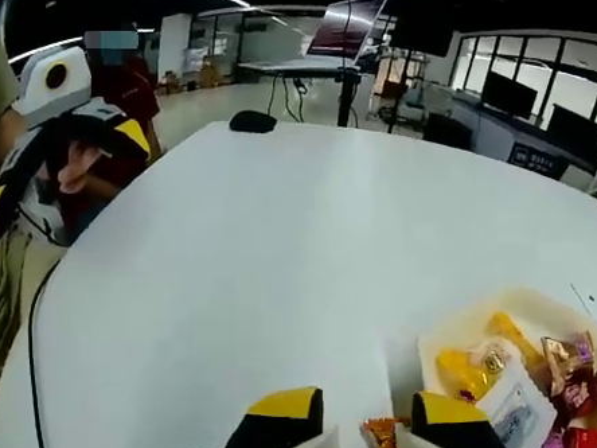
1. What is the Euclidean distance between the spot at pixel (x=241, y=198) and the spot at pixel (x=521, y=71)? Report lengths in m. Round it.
They're about 5.14 metres apart.
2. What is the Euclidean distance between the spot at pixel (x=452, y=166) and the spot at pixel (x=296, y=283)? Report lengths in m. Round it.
They're about 0.41 metres apart.
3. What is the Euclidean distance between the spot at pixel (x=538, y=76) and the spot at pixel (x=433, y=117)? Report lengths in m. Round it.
They're about 2.62 metres apart.
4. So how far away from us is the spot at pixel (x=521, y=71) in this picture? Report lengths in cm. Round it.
Depth: 308 centimetres.
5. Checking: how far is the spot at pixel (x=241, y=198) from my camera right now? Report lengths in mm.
309 millimetres from the camera.
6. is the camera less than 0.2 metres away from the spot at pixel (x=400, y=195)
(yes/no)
no
